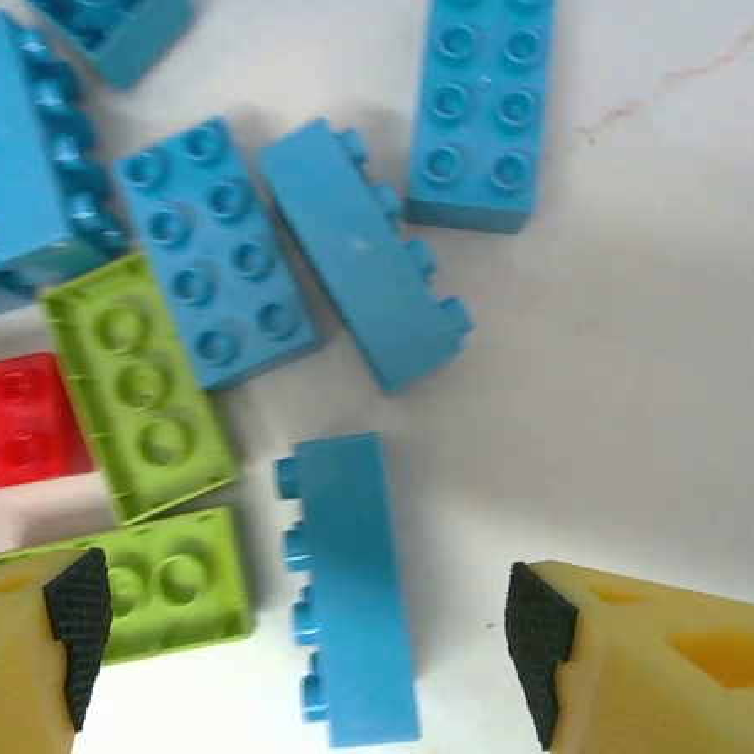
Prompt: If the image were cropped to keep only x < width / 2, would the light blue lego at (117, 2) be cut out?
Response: No.

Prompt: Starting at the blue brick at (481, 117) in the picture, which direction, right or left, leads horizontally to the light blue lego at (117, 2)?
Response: Left.

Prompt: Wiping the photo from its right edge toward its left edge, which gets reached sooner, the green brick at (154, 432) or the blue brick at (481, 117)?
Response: The blue brick.

